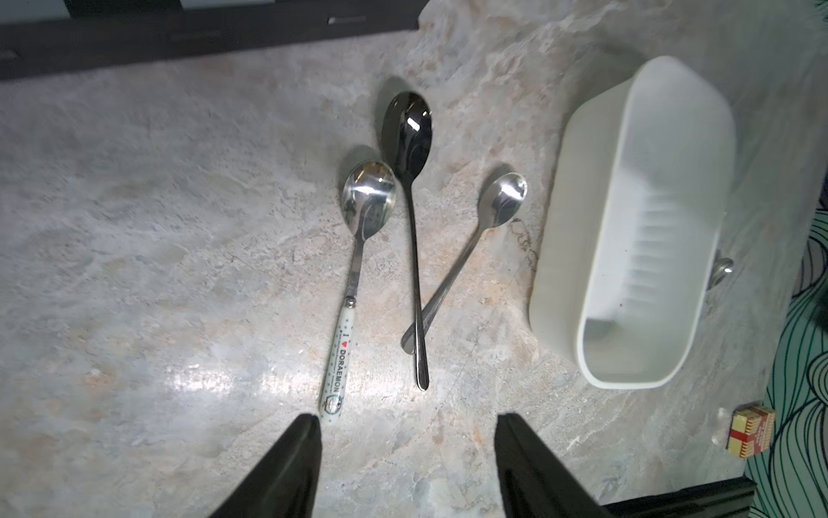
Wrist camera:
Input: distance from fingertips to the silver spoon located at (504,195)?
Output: 18.8 cm.
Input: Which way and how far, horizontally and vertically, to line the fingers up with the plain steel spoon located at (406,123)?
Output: Left: 0.1 cm; up: 7.9 cm.
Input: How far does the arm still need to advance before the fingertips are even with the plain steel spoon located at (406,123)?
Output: 14.2 cm.
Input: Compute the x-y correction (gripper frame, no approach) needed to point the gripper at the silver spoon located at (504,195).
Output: Right: 7.7 cm; up: 2.8 cm.
